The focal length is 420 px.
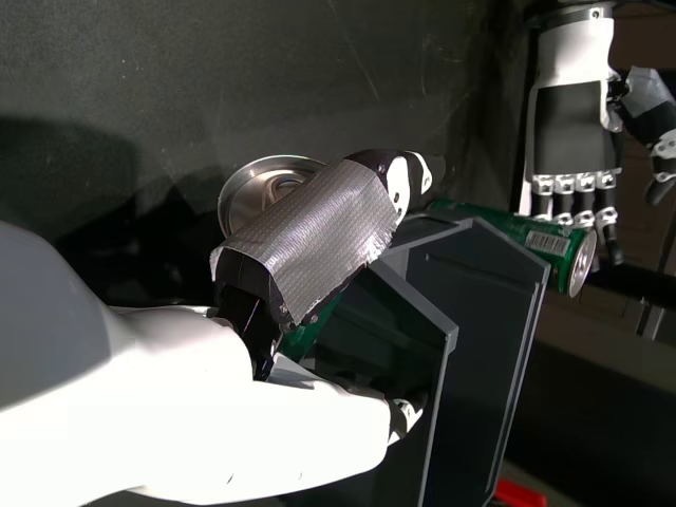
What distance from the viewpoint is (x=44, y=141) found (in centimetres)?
15.0

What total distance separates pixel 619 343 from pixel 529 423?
74.5cm

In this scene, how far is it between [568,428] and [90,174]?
2533 millimetres

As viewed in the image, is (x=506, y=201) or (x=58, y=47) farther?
(x=506, y=201)

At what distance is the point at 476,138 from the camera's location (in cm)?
41.4

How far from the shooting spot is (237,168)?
0.702ft

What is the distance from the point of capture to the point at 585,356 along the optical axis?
1926 millimetres

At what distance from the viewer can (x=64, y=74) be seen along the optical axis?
0.15m

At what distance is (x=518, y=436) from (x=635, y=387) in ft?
2.58

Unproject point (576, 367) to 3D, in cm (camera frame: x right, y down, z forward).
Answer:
(113.0, 53.6, 197.6)

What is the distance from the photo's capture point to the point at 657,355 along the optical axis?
1720mm

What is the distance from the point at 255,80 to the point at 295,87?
1.09 inches

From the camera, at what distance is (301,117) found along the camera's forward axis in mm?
238

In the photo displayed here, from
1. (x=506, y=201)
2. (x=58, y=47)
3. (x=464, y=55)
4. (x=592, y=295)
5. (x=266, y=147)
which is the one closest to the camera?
(x=58, y=47)

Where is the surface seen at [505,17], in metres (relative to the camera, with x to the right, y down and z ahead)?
(0.160, -0.233, 0.401)

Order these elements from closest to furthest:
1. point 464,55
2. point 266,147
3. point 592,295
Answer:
1. point 266,147
2. point 464,55
3. point 592,295

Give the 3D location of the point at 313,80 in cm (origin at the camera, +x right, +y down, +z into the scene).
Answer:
(-1.6, -10.1, 23.8)

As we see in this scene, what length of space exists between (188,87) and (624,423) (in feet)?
7.87

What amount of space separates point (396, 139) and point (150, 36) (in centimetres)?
18.9

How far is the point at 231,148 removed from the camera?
0.21 m

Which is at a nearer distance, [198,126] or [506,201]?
[198,126]

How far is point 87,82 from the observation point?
0.509 ft

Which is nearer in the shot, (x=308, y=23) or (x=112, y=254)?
(x=112, y=254)
